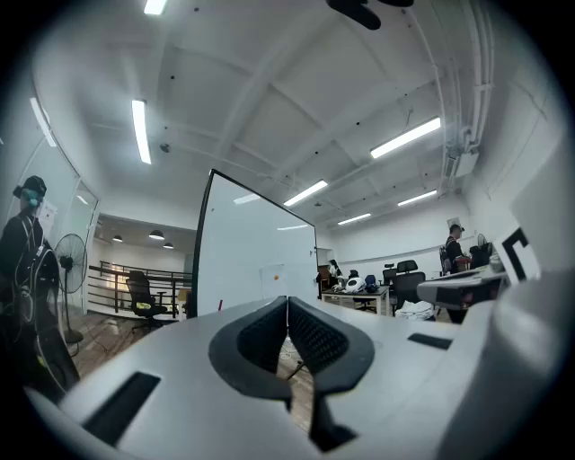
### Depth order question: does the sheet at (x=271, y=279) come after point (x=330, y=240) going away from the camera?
No

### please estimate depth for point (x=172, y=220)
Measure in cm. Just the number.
327.0

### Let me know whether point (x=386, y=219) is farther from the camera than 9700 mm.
No

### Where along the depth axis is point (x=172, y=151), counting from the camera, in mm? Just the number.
2408

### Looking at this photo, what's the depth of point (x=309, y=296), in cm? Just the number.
118.4

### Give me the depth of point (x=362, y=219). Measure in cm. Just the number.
566.2

